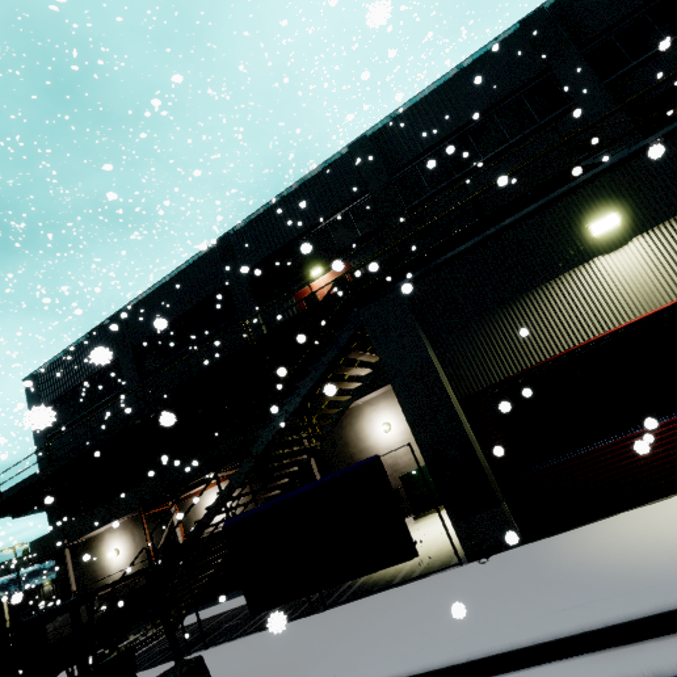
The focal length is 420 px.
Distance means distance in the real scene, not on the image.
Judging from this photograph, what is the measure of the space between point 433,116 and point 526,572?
17043mm

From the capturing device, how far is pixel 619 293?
6536 millimetres

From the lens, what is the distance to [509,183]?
15.3 m

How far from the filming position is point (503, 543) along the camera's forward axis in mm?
6698

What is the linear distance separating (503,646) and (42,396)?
29.6 m

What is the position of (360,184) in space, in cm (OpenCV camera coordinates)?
(101, -672, 1824)

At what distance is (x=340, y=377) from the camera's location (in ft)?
57.6

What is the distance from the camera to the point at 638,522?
202 inches

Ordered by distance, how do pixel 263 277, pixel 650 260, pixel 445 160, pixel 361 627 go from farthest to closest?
pixel 263 277, pixel 445 160, pixel 650 260, pixel 361 627

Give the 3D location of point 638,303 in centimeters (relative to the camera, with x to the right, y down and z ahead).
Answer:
(483, -57, 640)

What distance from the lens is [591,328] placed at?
667cm

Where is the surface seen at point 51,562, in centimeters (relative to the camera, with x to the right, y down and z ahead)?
(-4331, 3403, 6731)

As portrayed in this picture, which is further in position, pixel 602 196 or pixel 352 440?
pixel 352 440

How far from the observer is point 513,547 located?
21.7ft

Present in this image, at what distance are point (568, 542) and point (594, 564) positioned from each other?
1.04 metres

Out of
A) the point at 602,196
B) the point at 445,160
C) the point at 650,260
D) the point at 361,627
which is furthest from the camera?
the point at 445,160

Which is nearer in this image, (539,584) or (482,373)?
(539,584)

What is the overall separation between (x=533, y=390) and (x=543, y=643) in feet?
13.9

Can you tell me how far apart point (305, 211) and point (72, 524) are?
19112 mm

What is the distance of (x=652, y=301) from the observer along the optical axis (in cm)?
631

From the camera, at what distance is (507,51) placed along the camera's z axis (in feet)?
52.3

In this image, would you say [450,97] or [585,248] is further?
[450,97]

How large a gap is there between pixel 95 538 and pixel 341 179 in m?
22.2
